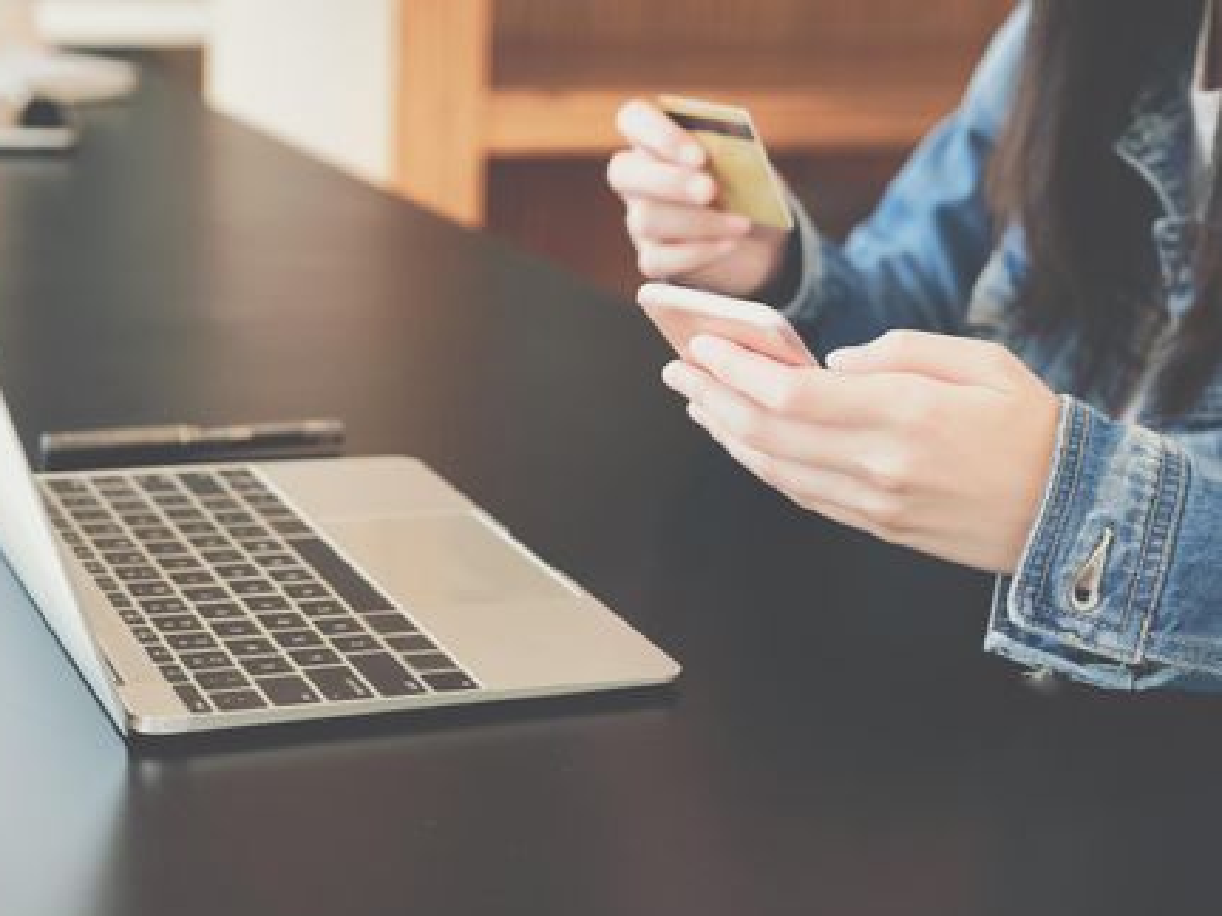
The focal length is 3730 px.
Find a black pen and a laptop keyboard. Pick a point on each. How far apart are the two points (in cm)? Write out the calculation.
Black pen: at (191, 443), depth ≈ 156.5 cm
Laptop keyboard: at (242, 594), depth ≈ 137.0 cm
Offset in the image plane ≈ 6.7 cm
Depth offset = 156.5 - 137.0 = 19.5 cm
Straight-line distance = sqrt(offset in the image plane^2 + depth offset^2) = sqrt(6.7^2 + 19.5^2) = 20.6 cm
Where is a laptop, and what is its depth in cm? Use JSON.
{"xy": [222, 531], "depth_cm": 144.6}
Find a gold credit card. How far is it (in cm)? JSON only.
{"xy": [735, 160], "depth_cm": 160.8}
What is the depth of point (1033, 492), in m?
1.36
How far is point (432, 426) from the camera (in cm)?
164.0
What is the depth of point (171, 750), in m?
1.25
